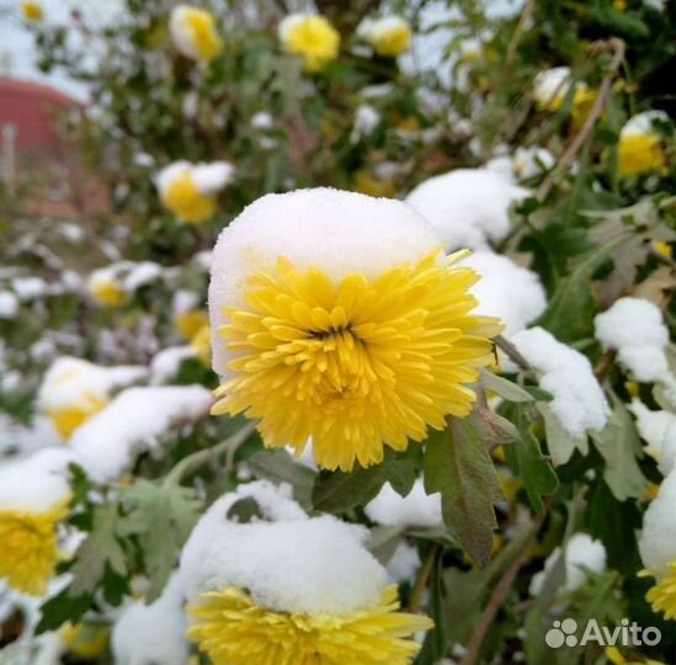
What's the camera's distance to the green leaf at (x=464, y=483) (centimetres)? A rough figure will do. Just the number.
23
